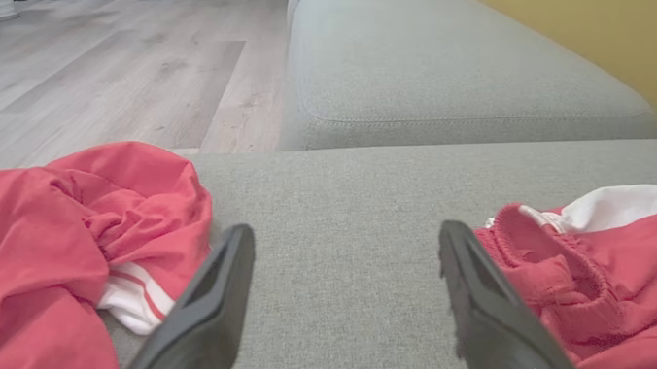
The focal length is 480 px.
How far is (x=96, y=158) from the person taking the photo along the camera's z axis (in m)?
0.386

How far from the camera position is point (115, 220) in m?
0.307

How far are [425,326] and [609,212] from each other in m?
0.140

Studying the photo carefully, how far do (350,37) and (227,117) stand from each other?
710 mm

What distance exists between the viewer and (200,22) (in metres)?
2.766

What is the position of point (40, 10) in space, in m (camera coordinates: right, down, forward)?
(-1.912, -1.160, 3.188)

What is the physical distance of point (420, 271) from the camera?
30.5 centimetres

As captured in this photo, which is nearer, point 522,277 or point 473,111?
point 522,277

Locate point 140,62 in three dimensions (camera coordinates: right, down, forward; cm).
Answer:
(-81.6, -53.0, 209.4)

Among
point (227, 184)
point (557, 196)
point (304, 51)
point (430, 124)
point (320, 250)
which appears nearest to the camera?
point (320, 250)

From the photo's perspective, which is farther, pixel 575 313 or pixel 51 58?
pixel 51 58

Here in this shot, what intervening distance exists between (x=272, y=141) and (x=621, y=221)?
45.26 inches

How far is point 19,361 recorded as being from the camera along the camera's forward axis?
0.730 ft

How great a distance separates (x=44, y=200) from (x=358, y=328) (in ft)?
0.679

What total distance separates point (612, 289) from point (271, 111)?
1434 millimetres

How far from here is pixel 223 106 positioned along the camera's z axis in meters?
1.613

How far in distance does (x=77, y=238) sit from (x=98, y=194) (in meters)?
0.092

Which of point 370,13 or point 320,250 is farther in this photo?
point 370,13

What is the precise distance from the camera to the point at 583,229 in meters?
0.277

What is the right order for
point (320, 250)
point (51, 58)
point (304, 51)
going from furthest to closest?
point (51, 58) > point (304, 51) > point (320, 250)

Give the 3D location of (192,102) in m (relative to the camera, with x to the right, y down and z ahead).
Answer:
(-0.463, -0.281, 1.647)

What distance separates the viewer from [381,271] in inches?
12.09

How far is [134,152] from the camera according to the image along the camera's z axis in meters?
0.385
